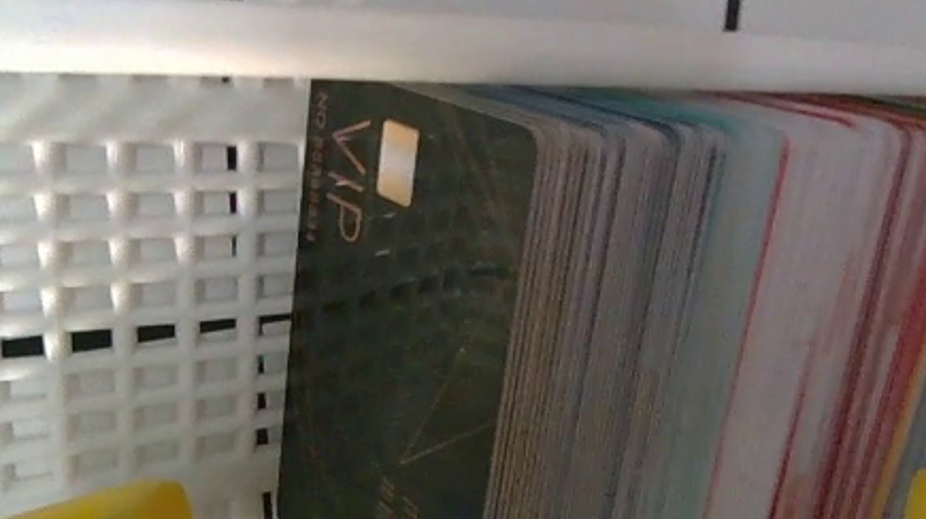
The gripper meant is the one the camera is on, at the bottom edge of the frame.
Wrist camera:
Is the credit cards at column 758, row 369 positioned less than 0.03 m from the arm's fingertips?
no
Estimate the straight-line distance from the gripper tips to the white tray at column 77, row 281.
around 0.082 m
